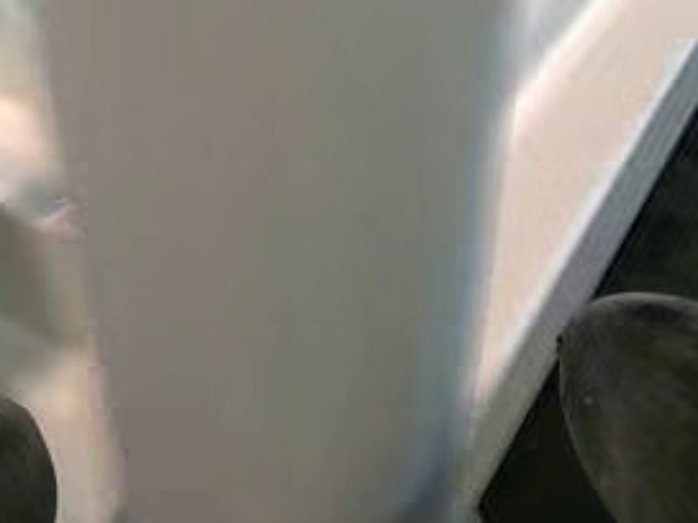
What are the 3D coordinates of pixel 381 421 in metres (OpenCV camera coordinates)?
(0.003, 0.014, 0.090)

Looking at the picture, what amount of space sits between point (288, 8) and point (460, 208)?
0.074 feet

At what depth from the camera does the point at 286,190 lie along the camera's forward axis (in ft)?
0.244

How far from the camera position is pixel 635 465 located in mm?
91

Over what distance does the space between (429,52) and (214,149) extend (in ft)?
0.053

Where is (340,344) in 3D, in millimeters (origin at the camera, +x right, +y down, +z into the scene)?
(-1, 7, 83)

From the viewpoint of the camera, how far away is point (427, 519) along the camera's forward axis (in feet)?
0.337

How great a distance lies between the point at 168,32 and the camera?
0.224 feet

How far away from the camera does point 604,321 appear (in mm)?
102

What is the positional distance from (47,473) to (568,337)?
2.06 inches

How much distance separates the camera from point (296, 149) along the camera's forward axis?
0.073 meters

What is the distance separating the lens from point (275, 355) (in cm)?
8.2

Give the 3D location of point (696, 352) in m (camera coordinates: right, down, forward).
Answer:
(0.028, 0.007, 0.088)

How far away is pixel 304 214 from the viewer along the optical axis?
0.248 ft

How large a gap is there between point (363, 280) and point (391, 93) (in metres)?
0.015

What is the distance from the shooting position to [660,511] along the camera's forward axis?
8.7cm
